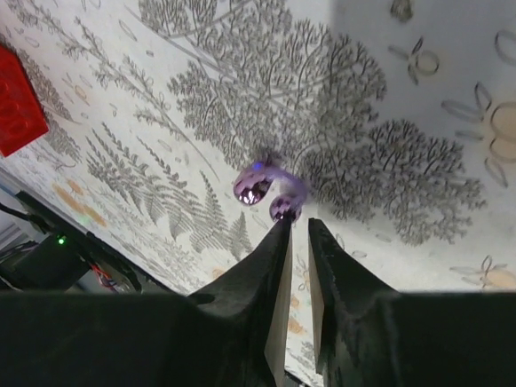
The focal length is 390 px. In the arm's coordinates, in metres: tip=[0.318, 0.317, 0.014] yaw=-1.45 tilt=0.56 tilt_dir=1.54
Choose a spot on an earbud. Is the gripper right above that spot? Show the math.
Earbud: pixel (255, 178)
Where the gripper would land: (310, 211)
Offset right in the image ≈ -0.023 m
Offset up in the image ≈ 0.012 m
Image right, in the arm's axes = (cos(yaw), sin(yaw)) = (cos(-1.45), sin(-1.45)) = (0.121, -0.993)
Image up, in the arm's axes = (-sin(yaw), cos(yaw)) = (0.993, 0.121)
Move = offset right × image right + offset up × image up = -0.023 × (0.121, -0.993) + 0.012 × (0.993, 0.121) = (0.009, 0.024) m
Goal = tip + move = (0.318, 0.317) + (0.009, 0.024) = (0.327, 0.341) m
Length of the move = √(0.009² + 0.024²) = 0.026 m
Lined up (within 0.02 m)? 0.026 ≥ 0.02, so no
